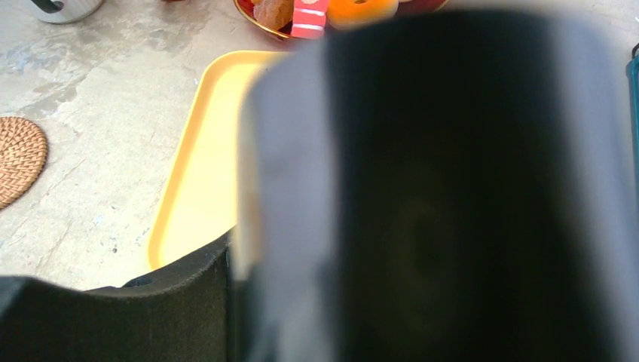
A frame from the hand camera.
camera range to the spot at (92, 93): 319 millimetres.
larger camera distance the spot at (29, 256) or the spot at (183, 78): The spot at (183, 78).
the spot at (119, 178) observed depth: 277 millimetres.
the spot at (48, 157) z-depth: 290 millimetres.
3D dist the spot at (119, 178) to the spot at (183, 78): 113 millimetres.
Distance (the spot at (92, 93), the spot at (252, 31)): 170 millimetres.
